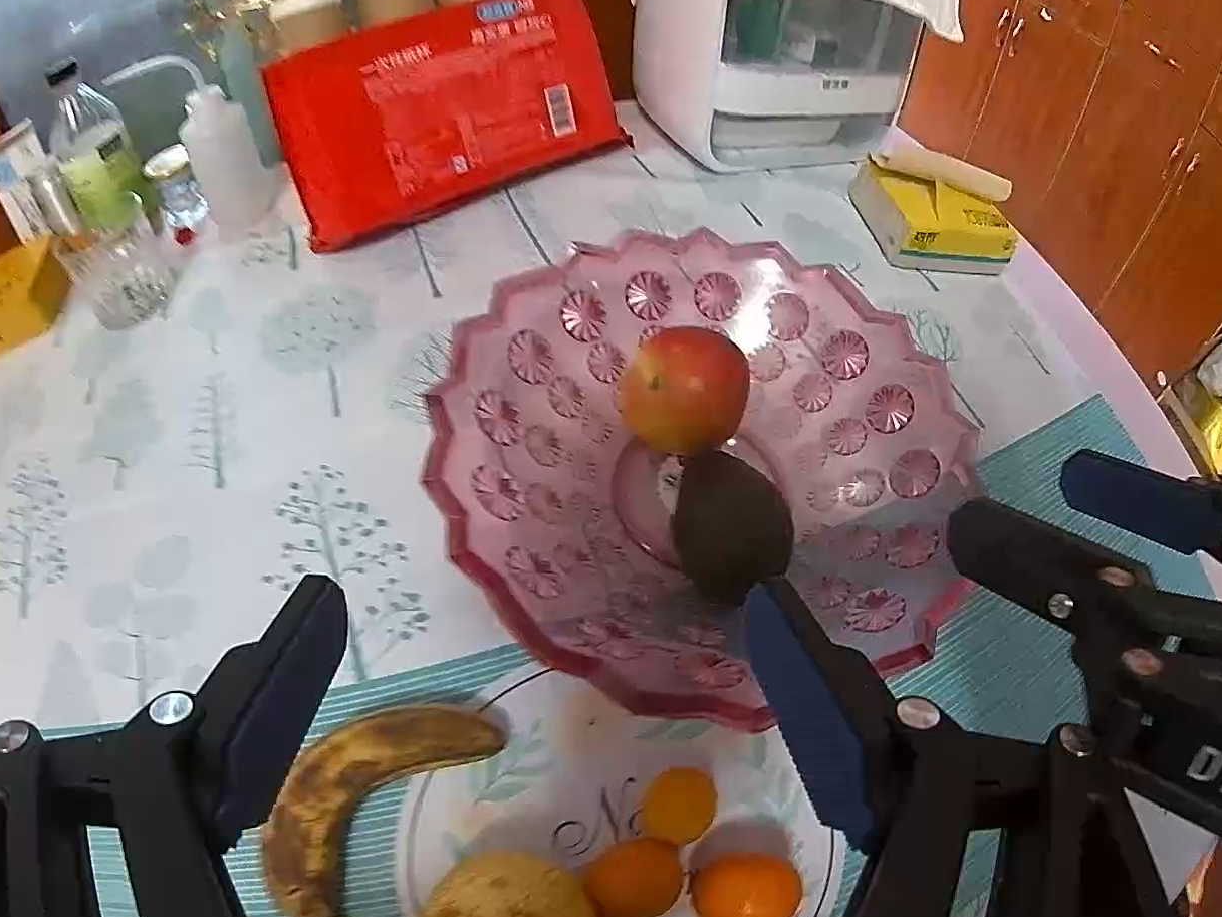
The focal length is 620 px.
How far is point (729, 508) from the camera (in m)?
0.258
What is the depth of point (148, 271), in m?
0.411
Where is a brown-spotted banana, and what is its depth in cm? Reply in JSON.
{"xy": [341, 788], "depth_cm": 21.5}
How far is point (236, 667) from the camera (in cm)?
8.2
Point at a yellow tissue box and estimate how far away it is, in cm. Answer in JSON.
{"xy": [934, 216], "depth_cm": 40.7}
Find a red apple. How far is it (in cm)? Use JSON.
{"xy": [683, 389], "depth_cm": 29.8}
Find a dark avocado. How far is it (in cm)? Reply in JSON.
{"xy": [730, 529], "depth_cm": 25.5}
